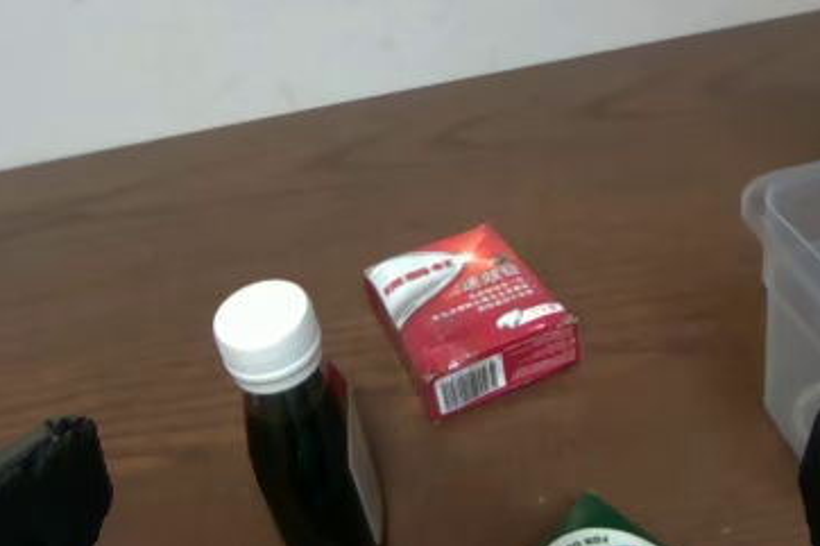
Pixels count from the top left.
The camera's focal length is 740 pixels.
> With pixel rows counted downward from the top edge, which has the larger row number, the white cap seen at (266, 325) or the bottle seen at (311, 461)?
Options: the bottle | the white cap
the bottle
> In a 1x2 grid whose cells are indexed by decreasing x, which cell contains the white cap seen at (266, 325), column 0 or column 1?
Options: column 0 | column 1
column 1
